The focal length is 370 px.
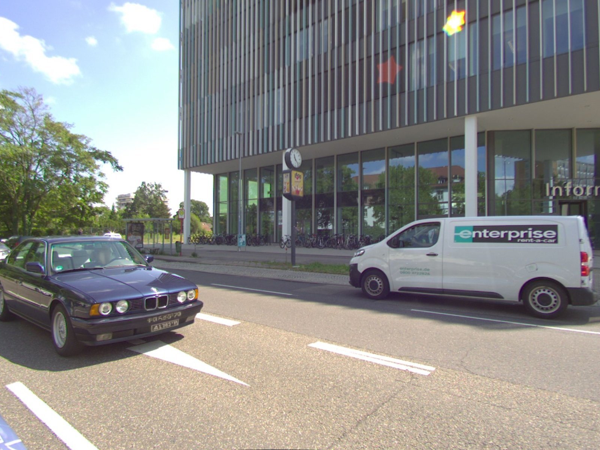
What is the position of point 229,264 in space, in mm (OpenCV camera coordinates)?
(-3671, 1985, 19248)

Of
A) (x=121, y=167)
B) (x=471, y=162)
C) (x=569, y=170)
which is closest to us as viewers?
(x=471, y=162)

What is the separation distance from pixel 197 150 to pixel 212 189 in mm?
6755

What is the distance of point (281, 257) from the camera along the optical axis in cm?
2278

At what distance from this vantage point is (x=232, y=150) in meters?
35.0

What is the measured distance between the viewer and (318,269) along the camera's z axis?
15.7m

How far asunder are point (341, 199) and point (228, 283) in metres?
23.4

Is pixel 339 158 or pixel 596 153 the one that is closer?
pixel 596 153

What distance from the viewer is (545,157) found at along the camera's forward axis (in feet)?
114

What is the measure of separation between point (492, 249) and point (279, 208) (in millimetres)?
30512

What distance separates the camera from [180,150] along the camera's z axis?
131 ft

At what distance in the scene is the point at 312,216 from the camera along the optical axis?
34616 mm

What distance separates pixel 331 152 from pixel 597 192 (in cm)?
1877

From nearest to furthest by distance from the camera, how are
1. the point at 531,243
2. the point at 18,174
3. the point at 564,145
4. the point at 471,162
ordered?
1. the point at 531,243
2. the point at 471,162
3. the point at 564,145
4. the point at 18,174

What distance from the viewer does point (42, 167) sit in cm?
4197

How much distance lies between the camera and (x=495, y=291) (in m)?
7.47

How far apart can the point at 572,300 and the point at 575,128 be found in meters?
24.0

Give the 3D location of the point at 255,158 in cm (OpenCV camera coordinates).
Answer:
(-417, -596, 3429)

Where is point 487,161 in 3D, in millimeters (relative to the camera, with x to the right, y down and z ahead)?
(12698, -4210, 26125)

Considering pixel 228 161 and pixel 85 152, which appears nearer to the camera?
pixel 228 161

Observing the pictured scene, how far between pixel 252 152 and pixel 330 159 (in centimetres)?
716

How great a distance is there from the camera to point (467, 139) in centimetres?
2829

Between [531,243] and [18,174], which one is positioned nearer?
[531,243]
